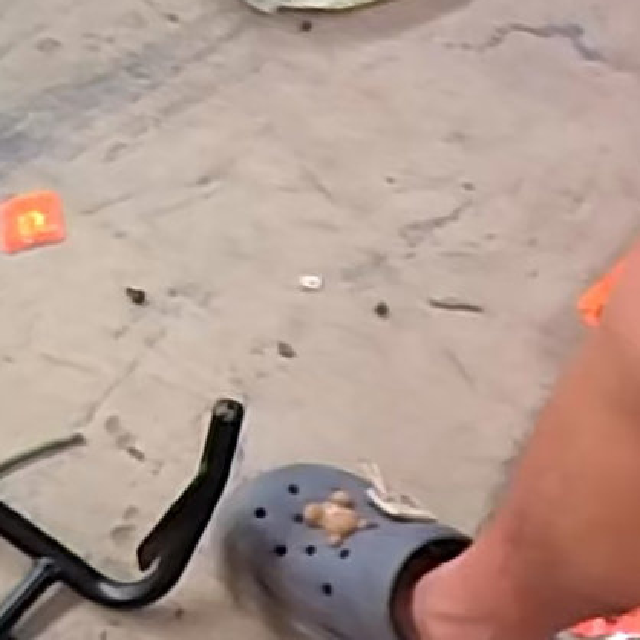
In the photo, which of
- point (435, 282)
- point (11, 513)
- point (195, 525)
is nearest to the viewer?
point (195, 525)

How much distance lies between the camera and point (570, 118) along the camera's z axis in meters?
1.07

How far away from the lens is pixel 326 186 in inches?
40.25

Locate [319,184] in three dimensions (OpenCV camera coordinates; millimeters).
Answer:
(0, -124, 1022)

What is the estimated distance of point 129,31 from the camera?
4.008 ft

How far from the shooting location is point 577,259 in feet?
3.09

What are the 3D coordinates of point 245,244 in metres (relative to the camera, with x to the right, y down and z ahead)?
(-0.064, -0.066, 0.976)

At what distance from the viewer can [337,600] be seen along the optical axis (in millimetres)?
675

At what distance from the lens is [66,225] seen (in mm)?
999

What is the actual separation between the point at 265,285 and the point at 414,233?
0.14 meters

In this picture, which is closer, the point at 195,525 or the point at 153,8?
the point at 195,525

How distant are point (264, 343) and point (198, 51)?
0.42 meters

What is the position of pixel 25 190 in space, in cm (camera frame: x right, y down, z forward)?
(-26.5, -11.8, 103.6)

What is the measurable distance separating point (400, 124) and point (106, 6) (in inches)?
15.55

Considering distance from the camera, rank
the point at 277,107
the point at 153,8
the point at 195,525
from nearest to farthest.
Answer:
the point at 195,525, the point at 277,107, the point at 153,8

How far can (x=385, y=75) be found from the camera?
3.727 feet

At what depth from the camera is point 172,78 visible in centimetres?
115.7

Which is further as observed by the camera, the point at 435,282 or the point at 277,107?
the point at 277,107

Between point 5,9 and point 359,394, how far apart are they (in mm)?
672

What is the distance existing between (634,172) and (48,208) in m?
0.53

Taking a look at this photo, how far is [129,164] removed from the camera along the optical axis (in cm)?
105.4

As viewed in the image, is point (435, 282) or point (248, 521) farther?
point (435, 282)

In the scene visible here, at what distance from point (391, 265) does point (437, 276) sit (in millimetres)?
40
